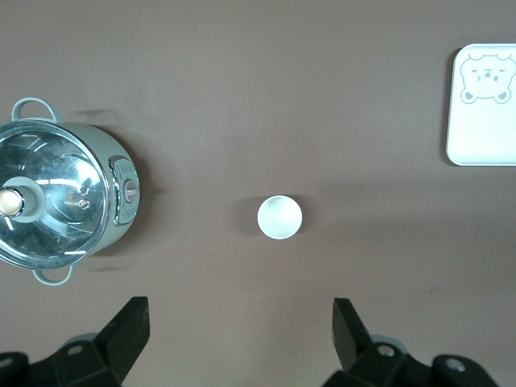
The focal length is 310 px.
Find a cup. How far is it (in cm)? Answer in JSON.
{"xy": [280, 215], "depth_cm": 58.9}
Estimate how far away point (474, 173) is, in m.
0.607
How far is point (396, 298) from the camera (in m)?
0.644
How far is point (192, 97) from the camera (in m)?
0.600
